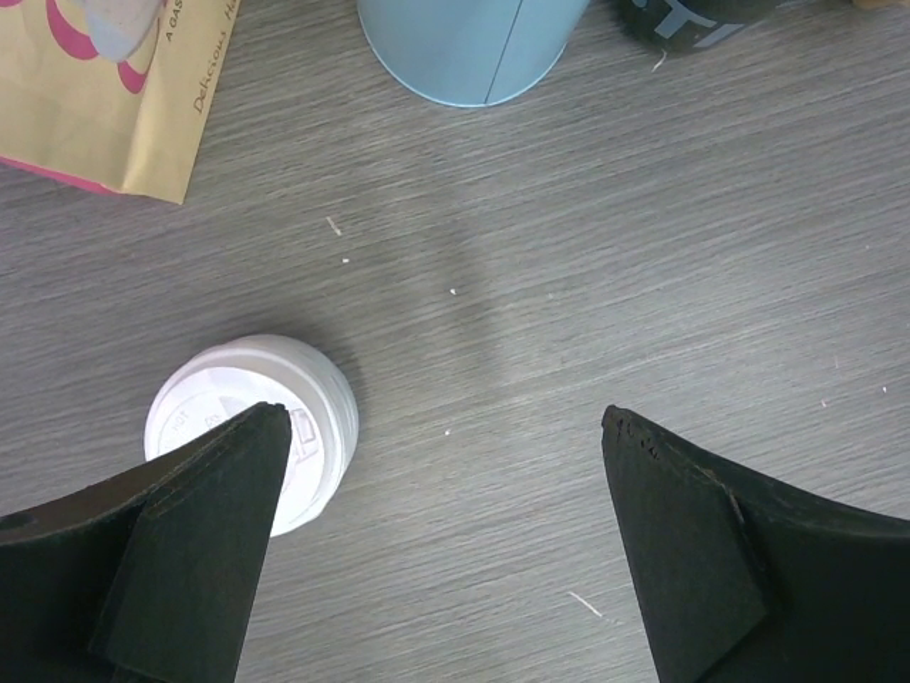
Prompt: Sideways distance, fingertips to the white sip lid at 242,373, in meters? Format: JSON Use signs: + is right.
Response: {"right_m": -0.087}

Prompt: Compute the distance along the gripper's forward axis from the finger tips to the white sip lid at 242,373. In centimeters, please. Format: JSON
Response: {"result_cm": 6.2}

